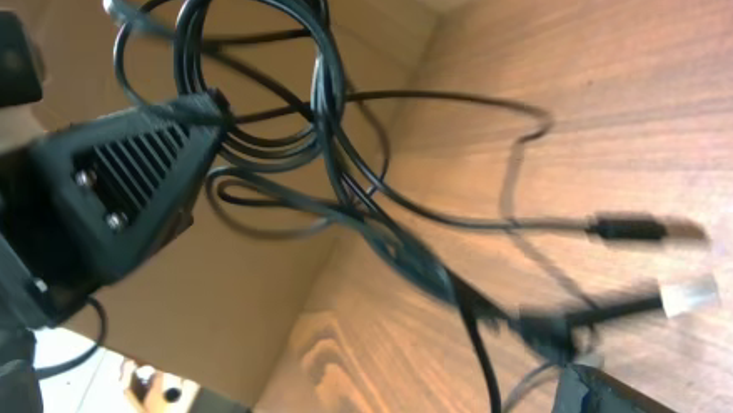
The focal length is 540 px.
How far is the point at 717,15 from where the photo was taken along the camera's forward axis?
43.7 centimetres

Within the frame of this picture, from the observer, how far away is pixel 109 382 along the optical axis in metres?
2.176

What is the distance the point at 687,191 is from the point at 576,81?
0.646 ft

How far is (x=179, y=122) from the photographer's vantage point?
0.649 feet

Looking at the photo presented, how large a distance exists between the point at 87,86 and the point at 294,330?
1.786ft

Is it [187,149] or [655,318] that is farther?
[655,318]

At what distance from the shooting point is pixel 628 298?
0.396m

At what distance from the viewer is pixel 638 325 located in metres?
0.382

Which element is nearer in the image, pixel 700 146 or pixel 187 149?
pixel 187 149

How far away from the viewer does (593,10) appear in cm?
58.0

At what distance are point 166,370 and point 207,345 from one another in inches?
3.32

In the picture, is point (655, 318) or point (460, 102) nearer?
point (655, 318)

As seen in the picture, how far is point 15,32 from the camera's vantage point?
0.734 feet

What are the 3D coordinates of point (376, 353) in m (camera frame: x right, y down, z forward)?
(0.010, 0.179, 0.671)

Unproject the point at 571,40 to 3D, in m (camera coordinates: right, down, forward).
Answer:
(0.214, -0.175, 0.592)

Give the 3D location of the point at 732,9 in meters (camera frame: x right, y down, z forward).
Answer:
(0.270, -0.147, 0.429)

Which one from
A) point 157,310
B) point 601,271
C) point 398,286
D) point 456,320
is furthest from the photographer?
point 157,310

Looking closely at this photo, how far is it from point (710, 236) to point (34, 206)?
0.385 metres

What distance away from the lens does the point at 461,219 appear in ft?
2.073

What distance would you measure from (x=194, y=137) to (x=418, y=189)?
57.5 centimetres

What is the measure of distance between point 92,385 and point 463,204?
85.90 inches

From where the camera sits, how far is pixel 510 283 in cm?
51.1

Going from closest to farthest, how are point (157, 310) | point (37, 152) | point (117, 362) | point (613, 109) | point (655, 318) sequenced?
point (37, 152) → point (655, 318) → point (613, 109) → point (157, 310) → point (117, 362)
